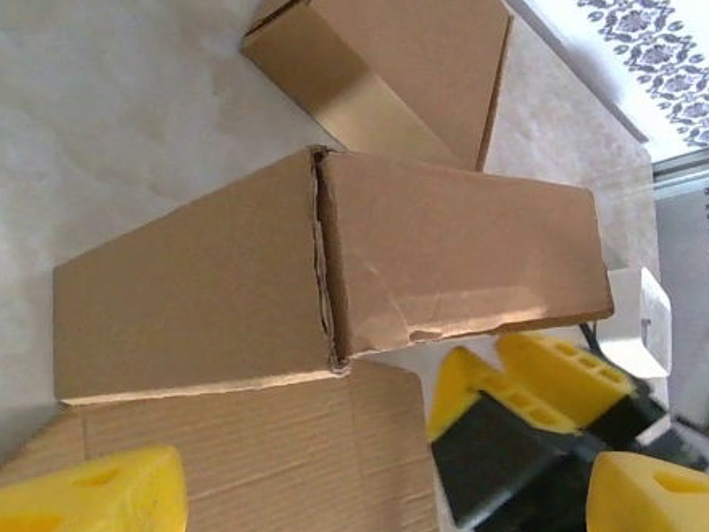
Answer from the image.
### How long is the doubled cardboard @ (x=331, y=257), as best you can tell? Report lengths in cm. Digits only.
20.3

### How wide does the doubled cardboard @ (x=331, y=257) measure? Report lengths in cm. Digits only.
5.1

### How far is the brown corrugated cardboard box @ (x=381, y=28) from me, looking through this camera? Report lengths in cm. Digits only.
34.0

